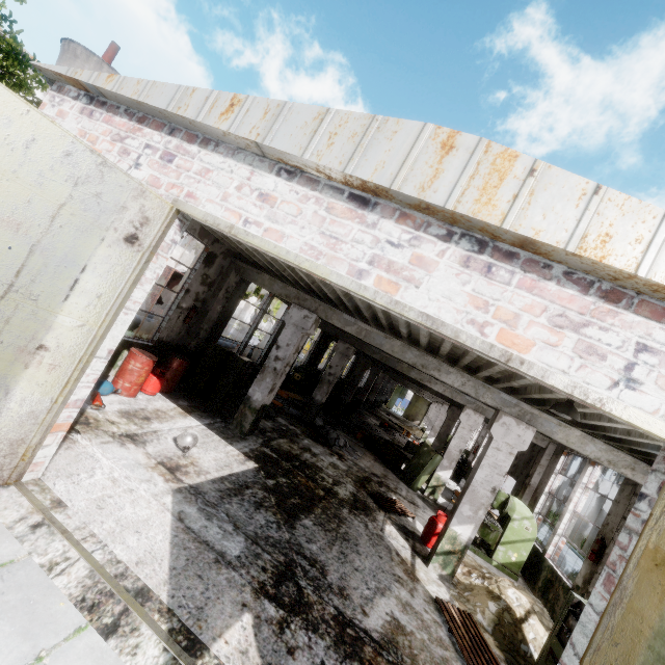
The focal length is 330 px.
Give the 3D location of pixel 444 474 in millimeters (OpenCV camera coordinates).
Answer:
(4425, 5619, 13172)

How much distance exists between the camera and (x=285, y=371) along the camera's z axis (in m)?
9.59

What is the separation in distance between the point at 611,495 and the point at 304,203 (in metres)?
32.4

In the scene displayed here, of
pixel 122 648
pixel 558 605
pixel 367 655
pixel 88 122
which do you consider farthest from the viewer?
pixel 558 605

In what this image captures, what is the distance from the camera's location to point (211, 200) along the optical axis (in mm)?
4094

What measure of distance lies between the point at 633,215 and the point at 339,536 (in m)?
6.96

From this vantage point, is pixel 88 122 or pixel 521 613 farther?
pixel 521 613

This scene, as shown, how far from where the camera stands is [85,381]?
422cm

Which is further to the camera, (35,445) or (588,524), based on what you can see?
(588,524)

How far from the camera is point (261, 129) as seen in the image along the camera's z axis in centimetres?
380

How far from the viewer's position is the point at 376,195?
354 cm

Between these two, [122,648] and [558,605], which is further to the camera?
[558,605]

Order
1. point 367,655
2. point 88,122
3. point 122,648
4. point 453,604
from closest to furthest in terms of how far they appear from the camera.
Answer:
point 122,648
point 367,655
point 88,122
point 453,604

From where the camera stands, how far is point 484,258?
3160 millimetres

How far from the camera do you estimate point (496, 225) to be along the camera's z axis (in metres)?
2.96

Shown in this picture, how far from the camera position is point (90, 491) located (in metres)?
4.50

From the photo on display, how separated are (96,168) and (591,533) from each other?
34293 mm

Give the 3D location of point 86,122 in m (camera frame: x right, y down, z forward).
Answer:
(-3.66, -3.13, 4.95)

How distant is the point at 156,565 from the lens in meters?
3.95

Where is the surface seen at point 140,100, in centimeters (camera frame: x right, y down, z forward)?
(-253, -306, 439)

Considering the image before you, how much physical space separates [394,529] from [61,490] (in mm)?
7334

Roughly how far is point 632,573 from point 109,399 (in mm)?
8521

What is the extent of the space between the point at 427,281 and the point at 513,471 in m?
15.6
